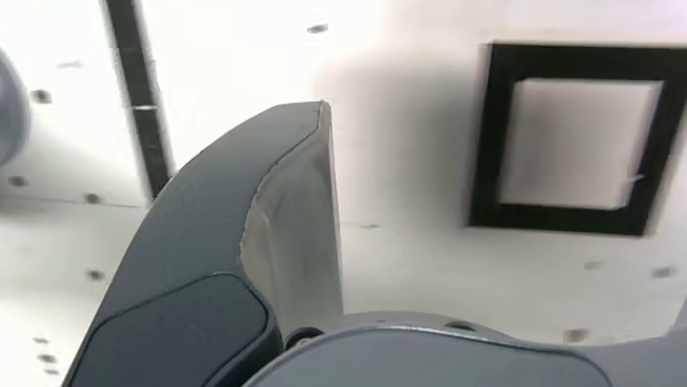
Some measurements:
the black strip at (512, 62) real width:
9.2 centimetres
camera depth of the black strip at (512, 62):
24.5 centimetres
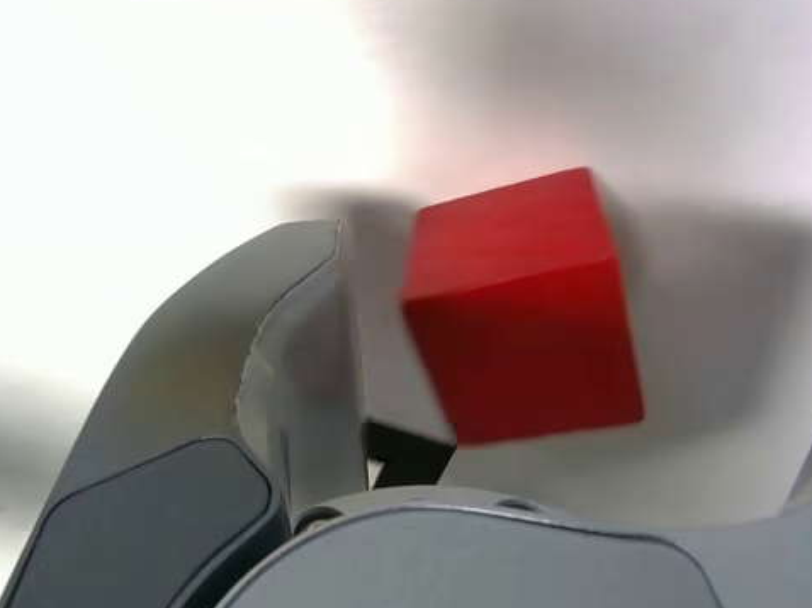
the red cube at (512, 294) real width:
3.8 centimetres
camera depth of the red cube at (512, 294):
11.8 centimetres
